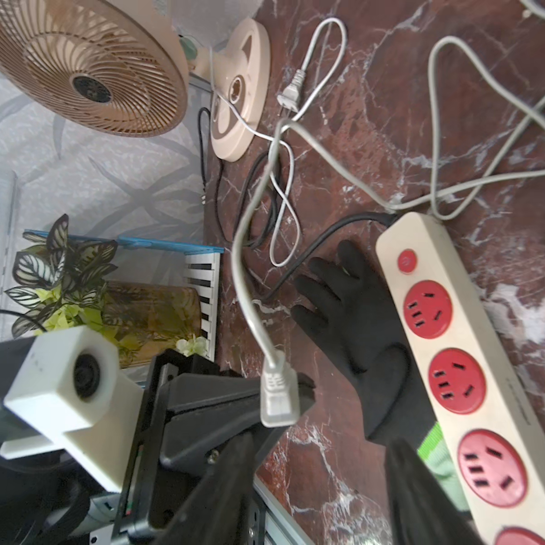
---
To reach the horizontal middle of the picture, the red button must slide left.
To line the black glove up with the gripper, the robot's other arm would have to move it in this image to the left.
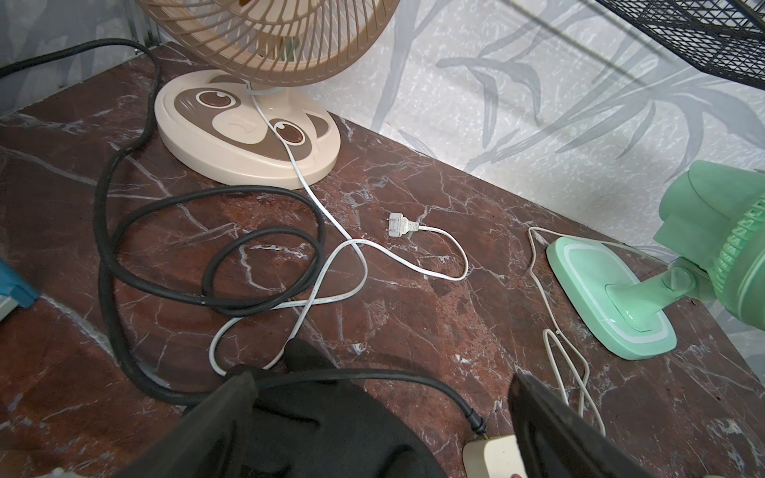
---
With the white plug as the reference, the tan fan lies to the left in the picture.
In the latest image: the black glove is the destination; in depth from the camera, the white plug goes closer
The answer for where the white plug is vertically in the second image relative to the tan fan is down.
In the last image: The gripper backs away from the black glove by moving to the right.
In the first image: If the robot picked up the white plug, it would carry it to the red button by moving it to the right in the frame.
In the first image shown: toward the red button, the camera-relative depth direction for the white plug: farther
